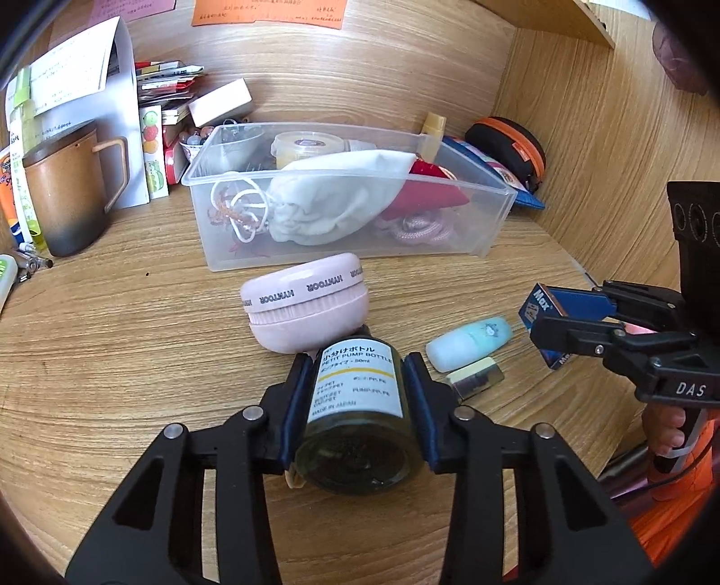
1. Going by depth from the camera, is the spot at pixel [353, 322] the nearer one relative to the spot at pixel [452, 218]?
(1) Yes
(2) No
1
2. Please tell me the depth of the spot at pixel [237, 328] as seen from the camera.
(1) 27.8 cm
(2) 4.5 cm
(3) 15.1 cm
(4) 8.2 cm
3
3. Distance of the spot at pixel [497, 461] from the lens?
(1) 5.5 cm
(2) 3.4 cm
(3) 8.9 cm
1
4. dist the spot at pixel [452, 218] to the spot at pixel [237, 328]?
(1) 29.1 cm
(2) 18.2 cm
(3) 7.1 cm
(4) 11.4 cm
2
5. Camera distance of the spot at pixel [558, 317]?
(1) 7.0 cm
(2) 11.0 cm
2
6. Between the spot at pixel [154, 331] and the spot at pixel [303, 119], which is further from where the shot was taken?
(1) the spot at pixel [303, 119]
(2) the spot at pixel [154, 331]
1
